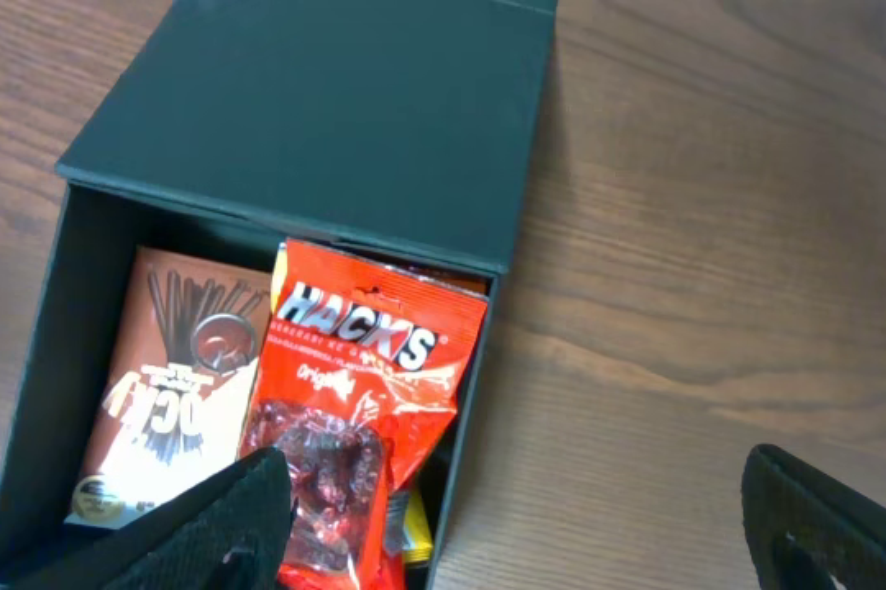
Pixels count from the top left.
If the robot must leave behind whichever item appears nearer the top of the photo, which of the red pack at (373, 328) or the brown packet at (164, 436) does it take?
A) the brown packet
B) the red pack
A
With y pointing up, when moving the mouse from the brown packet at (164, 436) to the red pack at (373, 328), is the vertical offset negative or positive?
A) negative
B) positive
B
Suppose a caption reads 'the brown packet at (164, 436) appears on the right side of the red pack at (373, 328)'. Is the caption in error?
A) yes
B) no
A
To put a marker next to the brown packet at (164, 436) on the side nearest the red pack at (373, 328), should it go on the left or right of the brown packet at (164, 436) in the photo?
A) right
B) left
A
